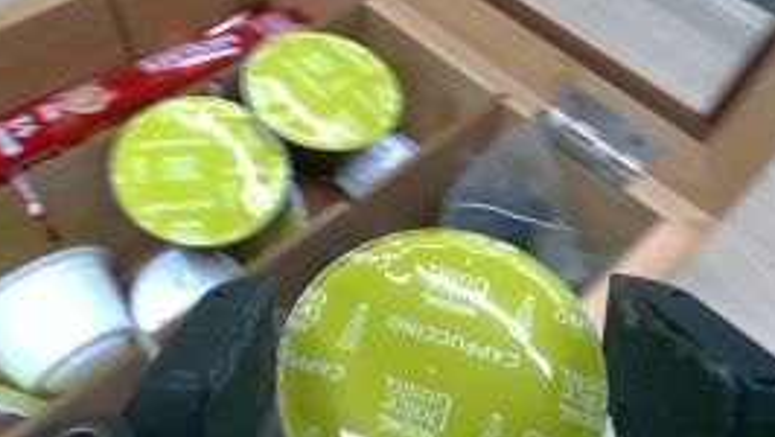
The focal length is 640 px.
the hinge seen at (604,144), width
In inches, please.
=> 0.8 inches
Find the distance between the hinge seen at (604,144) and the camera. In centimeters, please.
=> 20.7 centimeters
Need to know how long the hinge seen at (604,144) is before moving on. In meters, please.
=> 0.038 meters
